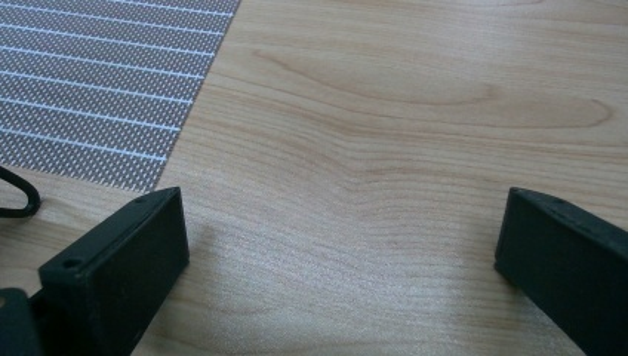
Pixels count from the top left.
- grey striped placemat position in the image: (91, 89)
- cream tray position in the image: Cream tray not visible.
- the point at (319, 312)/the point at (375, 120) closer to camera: The point at (319, 312).
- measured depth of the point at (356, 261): 9.8 cm.
